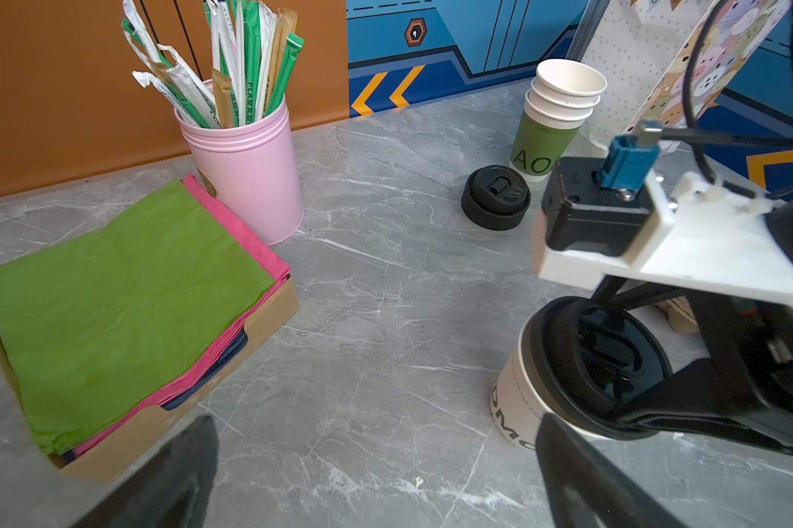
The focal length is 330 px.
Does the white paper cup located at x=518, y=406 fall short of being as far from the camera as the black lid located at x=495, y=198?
yes

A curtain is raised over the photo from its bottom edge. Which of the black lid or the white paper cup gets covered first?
the white paper cup

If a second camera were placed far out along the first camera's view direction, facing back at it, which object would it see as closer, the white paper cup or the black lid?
the black lid

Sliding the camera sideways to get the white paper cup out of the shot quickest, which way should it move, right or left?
left

